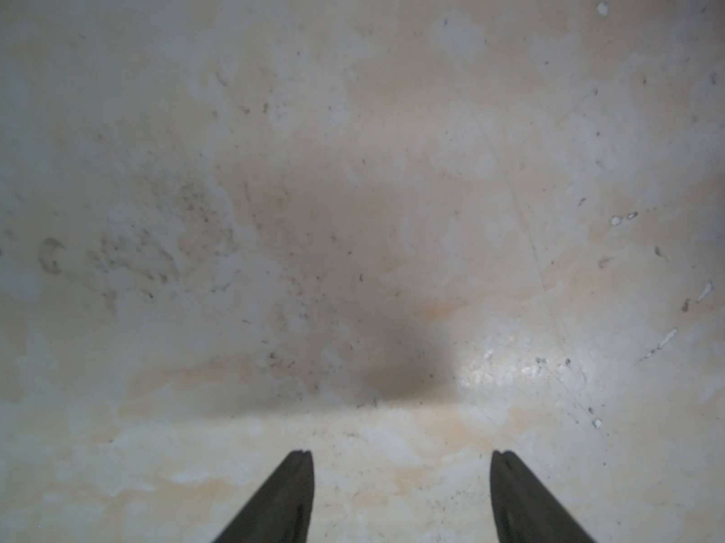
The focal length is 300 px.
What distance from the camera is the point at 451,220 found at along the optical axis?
0.106 metres

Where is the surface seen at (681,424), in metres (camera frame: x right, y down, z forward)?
(0.135, 0.060, 0.115)

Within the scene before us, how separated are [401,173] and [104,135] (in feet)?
0.320

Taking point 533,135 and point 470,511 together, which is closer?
point 533,135

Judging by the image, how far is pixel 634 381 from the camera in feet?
0.371

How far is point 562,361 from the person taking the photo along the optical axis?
11.3cm

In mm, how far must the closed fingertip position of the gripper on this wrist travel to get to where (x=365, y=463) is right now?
39

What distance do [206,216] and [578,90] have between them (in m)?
0.132

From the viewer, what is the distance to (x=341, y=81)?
0.101 m

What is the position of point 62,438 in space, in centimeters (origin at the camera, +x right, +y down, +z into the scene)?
(-11.8, 6.2, 13.0)

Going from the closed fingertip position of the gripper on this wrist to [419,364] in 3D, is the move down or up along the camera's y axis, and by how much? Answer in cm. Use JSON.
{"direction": "up", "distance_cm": 1.9}

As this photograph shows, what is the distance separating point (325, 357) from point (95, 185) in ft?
0.312

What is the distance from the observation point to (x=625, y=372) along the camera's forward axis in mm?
113

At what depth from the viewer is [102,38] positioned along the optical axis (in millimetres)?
103

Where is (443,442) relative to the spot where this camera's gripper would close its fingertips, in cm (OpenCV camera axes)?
(2.5, 1.3, 2.8)

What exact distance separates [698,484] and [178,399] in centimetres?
22.5

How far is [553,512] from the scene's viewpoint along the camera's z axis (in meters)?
0.061

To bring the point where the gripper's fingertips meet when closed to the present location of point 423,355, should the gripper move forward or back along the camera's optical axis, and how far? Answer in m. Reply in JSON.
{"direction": "forward", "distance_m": 0.022}

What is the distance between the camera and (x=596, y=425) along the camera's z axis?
0.385 feet

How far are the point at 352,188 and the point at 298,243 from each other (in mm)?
26

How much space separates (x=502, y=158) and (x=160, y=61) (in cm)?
11.4

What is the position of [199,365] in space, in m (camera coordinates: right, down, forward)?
(-0.062, 0.034, 0.121)

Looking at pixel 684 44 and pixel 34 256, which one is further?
pixel 34 256

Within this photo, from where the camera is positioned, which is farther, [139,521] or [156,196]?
[139,521]

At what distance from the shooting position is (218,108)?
0.104m
